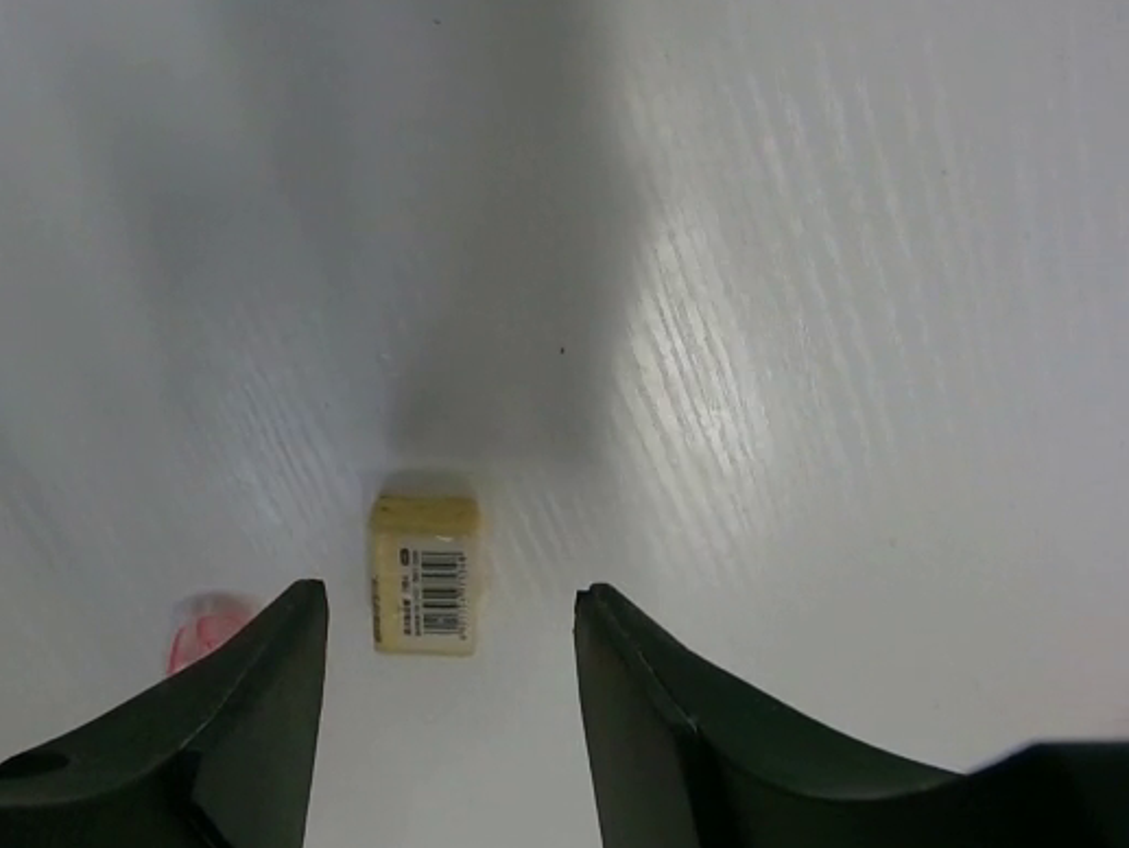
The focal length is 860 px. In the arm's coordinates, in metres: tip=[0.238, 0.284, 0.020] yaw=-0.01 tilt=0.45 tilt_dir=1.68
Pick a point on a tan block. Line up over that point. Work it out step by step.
Tan block: pixel (424, 569)
Spot straight below the gripper: (459, 514)
Offset right in the picture ≈ -0.007 m
Offset up in the picture ≈ -0.011 m
Picture right, in the arm's axes = (cos(yaw), sin(yaw)) = (cos(-0.01), sin(-0.01)) = (1.000, -0.010)
Picture up, in the arm's axes = (-sin(yaw), cos(yaw)) = (0.010, 1.000)
Move = offset right · picture right + offset up · picture up = -0.007 · (1.000, -0.010) + (-0.011) · (0.010, 1.000) = (-0.007, -0.011) m
New position = tip + move = (0.238, 0.284) + (-0.007, -0.011) = (0.231, 0.273) m
Distance to move = √((-0.007)² + (-0.011)²) = 0.013 m
Lined up already (within 0.02 m)? 0.013 < 0.02, so yes
